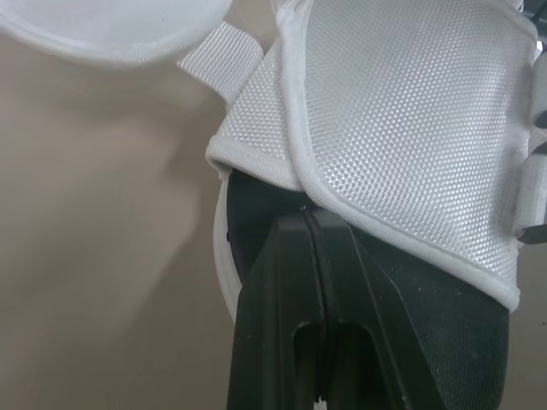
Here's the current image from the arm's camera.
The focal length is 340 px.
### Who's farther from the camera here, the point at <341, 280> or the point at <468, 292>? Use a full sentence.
Of the point at <341, 280> and the point at <468, 292>, the one farther from the camera is the point at <468, 292>.

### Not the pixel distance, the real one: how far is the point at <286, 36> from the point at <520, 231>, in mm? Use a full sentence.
Measured point to point, the point at <286, 36> and the point at <520, 231> are 95 millimetres apart.

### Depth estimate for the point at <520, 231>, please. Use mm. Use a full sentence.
Measured from the camera, the point at <520, 231> is 102 millimetres away.

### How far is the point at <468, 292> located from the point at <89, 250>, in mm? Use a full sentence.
A straight line from the point at <468, 292> to the point at <89, 250> would be 116 millimetres long.

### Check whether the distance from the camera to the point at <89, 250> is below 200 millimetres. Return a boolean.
true

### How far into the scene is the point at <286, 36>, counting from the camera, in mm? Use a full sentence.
In this image, the depth of the point at <286, 36> is roughly 109 millimetres.

